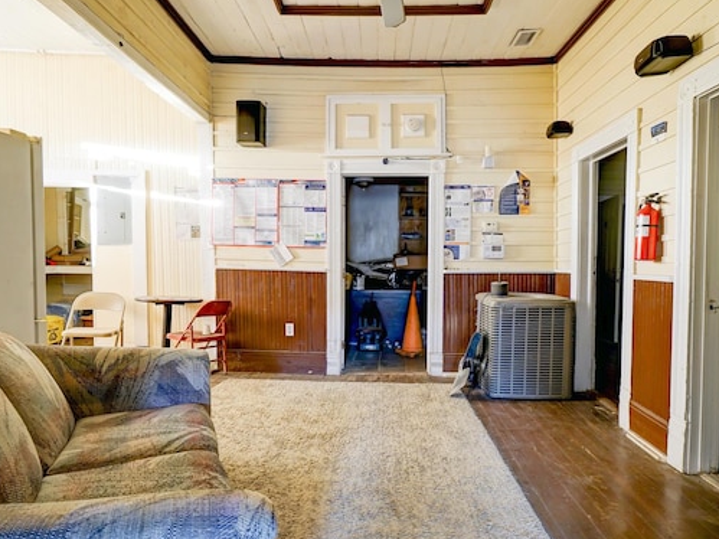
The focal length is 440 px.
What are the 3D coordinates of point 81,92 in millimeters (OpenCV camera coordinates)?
(-2768, -1761, 4579)

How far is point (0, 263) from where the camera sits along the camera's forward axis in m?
2.32

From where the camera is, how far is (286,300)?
4.34 metres

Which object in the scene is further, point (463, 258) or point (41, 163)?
point (463, 258)

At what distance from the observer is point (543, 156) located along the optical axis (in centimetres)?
414

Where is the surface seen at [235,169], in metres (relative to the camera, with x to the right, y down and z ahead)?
(-1.18, -0.96, 4.32)

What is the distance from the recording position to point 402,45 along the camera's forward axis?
12.8 ft

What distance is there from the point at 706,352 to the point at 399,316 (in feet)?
11.9

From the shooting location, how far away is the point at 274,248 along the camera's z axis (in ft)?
14.1

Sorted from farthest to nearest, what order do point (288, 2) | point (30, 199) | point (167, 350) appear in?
point (288, 2)
point (30, 199)
point (167, 350)

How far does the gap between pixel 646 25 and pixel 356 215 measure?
172 inches

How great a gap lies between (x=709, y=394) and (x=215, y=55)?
4595 millimetres

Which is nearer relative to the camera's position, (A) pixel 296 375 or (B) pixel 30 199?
(B) pixel 30 199

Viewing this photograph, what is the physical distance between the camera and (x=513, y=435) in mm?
2834

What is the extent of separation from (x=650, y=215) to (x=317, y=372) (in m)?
3.07

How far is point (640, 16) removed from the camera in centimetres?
278

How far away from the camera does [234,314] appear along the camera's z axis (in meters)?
4.39

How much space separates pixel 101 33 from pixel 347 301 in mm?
3766

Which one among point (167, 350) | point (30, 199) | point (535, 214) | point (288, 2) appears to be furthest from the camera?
point (535, 214)

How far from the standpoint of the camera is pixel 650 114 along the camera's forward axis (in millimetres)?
2670

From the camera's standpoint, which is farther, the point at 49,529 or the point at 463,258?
the point at 463,258

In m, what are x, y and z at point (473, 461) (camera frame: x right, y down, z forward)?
(0.64, 1.07, 2.44)

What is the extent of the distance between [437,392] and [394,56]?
10.00 feet
